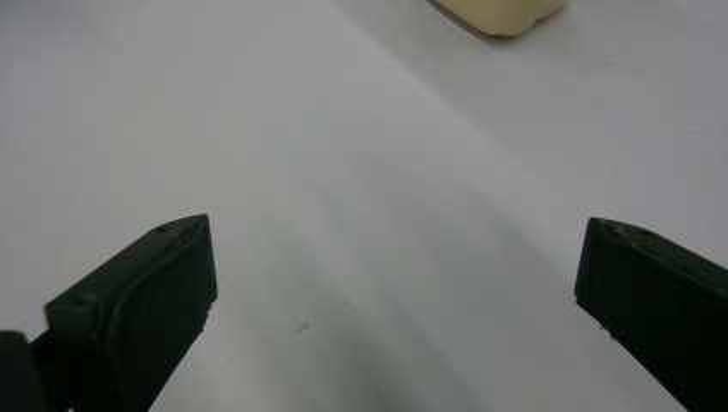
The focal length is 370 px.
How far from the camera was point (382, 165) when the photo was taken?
0.594 ft

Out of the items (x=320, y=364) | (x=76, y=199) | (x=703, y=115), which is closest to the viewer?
(x=320, y=364)

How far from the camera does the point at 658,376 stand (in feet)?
0.235

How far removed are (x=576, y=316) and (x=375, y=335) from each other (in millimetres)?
82

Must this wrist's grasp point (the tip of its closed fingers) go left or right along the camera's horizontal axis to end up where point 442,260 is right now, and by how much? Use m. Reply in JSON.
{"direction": "right", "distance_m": 0.025}

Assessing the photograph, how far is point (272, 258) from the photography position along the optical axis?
159mm

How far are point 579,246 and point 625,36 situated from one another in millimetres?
149

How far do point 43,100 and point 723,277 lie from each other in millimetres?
276

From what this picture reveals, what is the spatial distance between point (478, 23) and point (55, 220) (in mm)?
237

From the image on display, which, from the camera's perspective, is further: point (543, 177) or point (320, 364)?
point (543, 177)

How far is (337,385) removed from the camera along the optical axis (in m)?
0.138

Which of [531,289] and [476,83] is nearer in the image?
[531,289]

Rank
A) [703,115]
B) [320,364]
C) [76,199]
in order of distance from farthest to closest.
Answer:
[703,115] > [76,199] > [320,364]

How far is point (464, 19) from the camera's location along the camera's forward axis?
22.9 centimetres

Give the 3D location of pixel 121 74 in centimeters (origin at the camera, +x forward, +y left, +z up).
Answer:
(20.5, 13.4, 7.3)

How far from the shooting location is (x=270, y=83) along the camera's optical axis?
0.204 m

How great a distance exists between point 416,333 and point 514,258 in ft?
0.177

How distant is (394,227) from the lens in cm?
16.7

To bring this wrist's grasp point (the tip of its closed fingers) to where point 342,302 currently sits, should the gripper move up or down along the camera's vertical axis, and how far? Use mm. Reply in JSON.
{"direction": "down", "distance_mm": 33}

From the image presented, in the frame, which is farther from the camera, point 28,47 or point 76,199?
point 28,47

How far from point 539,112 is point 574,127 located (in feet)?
0.062

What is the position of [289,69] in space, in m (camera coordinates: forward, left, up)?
(0.209, 0.041, 0.076)

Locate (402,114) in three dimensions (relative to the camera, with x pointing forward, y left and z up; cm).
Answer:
(19.5, -2.1, 4.8)

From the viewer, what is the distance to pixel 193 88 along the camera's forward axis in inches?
7.95

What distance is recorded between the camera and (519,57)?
21.5 centimetres

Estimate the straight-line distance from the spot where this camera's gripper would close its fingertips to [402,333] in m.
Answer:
0.056

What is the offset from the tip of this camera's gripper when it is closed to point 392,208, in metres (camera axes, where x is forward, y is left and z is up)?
(0.058, -0.004, 0.005)
